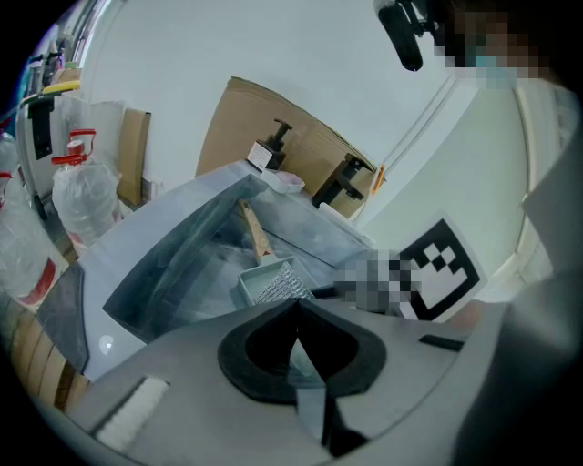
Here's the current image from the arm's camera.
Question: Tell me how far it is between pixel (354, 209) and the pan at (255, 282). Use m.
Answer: distance from pixel (354, 209) to the pan at (255, 282) is roughly 0.418 m

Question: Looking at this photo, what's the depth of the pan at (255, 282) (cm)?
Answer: From the viewpoint of this photo, the pan at (255, 282) is 26.2 cm away.

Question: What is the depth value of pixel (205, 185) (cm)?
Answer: The depth of pixel (205, 185) is 18.8 cm.

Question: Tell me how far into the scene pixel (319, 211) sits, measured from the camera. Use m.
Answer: The z-distance from the camera to pixel (319, 211) is 0.378 m.

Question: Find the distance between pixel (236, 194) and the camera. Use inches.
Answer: In camera coordinates, pixel (236, 194) has a depth of 11.5 in.

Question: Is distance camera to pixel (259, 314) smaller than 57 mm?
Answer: nope

